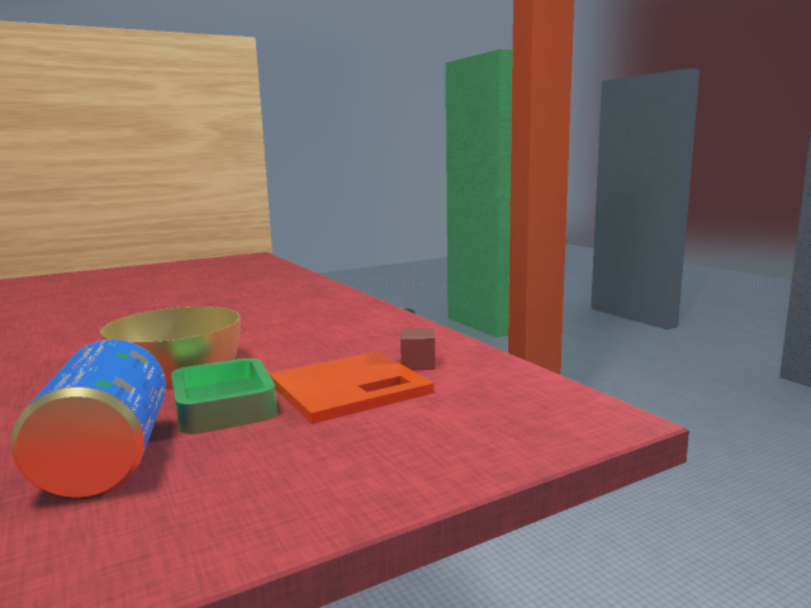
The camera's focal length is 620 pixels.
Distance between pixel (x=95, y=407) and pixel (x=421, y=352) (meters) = 0.30
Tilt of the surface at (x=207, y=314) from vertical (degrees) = 6
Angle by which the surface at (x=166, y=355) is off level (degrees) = 82
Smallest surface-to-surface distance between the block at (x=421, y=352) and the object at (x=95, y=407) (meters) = 0.21
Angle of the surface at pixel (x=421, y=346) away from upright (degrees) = 0
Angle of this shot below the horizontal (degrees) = 14
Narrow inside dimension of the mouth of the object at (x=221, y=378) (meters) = 0.06
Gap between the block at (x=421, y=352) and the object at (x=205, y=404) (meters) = 0.13
